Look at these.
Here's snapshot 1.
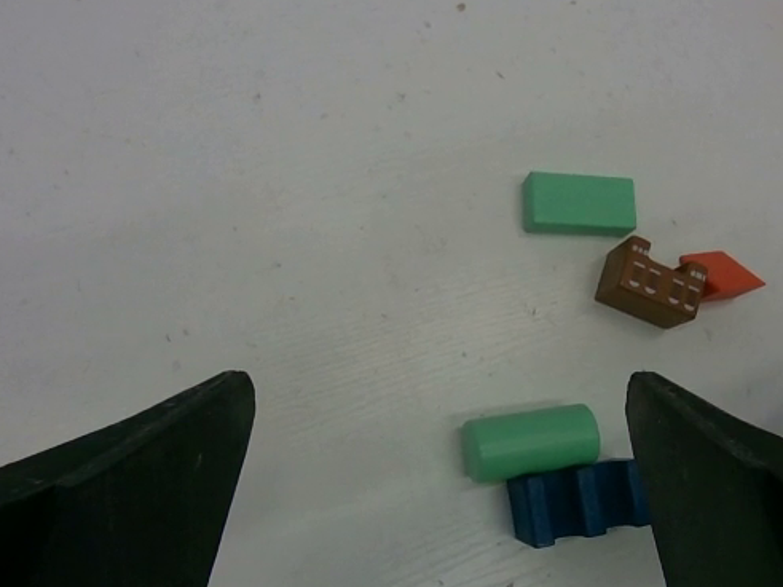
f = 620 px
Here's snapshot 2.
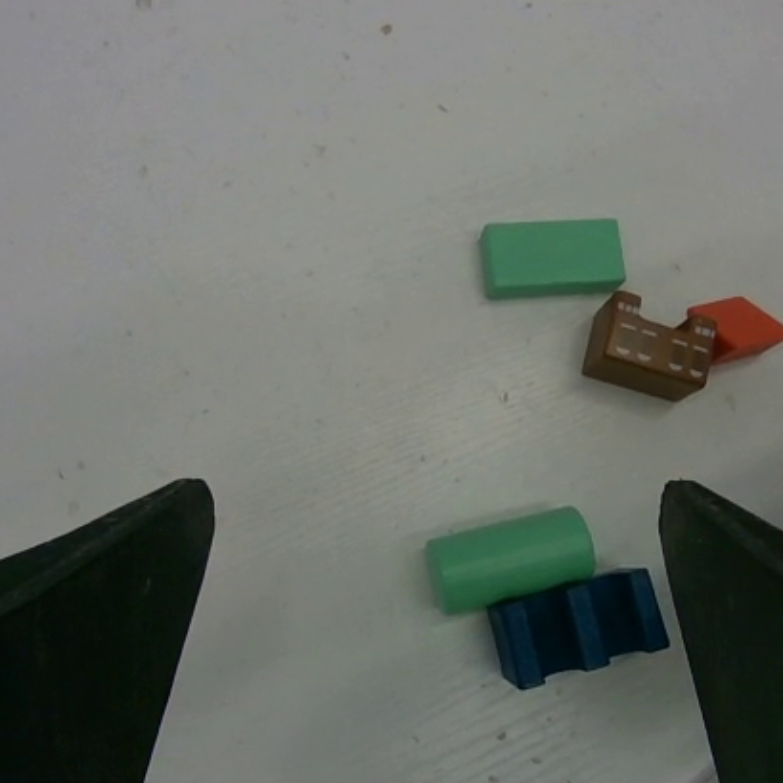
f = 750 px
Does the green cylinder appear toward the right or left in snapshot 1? right
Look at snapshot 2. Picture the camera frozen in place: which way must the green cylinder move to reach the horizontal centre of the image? left
